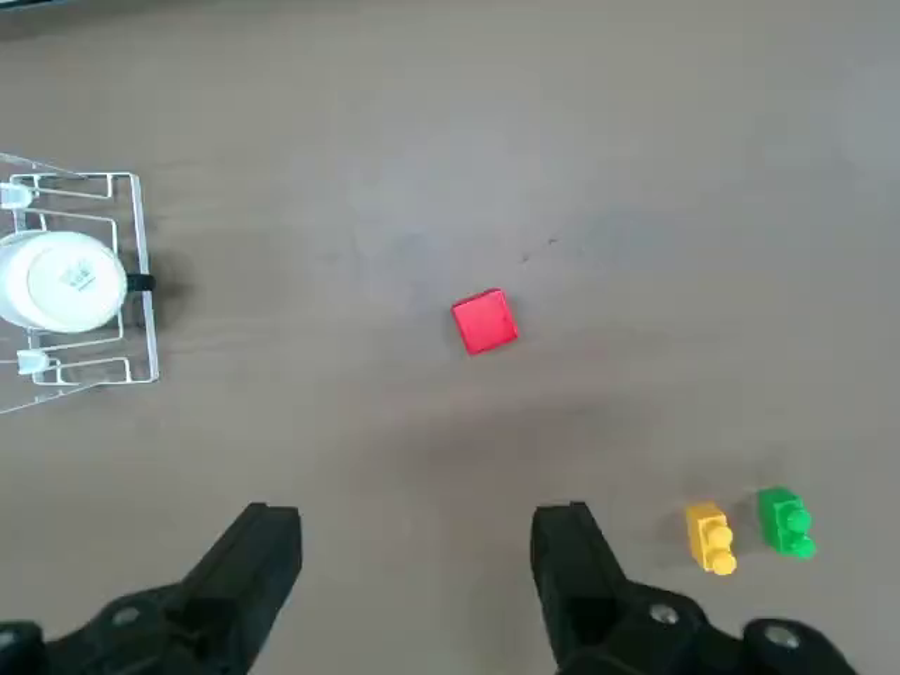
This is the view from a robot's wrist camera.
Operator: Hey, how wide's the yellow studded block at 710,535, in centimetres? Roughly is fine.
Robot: 5 cm
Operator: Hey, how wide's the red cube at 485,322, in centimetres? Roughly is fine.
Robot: 5 cm
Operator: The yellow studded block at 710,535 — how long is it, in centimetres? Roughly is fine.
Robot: 8 cm
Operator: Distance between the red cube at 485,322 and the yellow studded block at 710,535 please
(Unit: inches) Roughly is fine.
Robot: 13 in
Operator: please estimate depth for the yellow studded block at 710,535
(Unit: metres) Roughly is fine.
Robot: 0.59 m
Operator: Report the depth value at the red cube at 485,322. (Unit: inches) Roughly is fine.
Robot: 22 in
